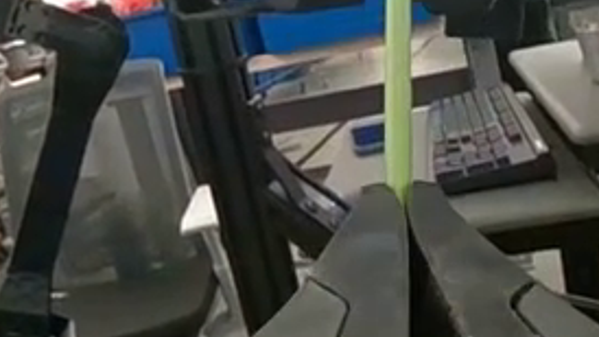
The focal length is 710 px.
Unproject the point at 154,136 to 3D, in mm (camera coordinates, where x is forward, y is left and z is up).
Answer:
(1938, 392, 91)

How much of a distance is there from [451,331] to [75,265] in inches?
77.32

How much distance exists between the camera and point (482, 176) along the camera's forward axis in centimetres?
84.8

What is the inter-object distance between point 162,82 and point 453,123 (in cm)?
100.5

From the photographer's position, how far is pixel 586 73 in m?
0.959

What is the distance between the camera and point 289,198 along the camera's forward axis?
47.1 centimetres

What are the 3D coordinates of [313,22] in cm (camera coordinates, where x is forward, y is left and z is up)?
(202.1, -4.4, 42.6)

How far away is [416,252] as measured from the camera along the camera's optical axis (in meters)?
0.085

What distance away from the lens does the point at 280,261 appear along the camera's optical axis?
49.2 centimetres

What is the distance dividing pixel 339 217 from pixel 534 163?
0.434 metres

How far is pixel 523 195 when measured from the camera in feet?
2.663

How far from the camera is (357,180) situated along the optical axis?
1019 mm

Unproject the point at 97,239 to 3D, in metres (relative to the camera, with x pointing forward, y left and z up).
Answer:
(1.981, 0.551, -0.190)

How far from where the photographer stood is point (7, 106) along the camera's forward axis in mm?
1815

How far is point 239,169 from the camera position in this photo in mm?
471
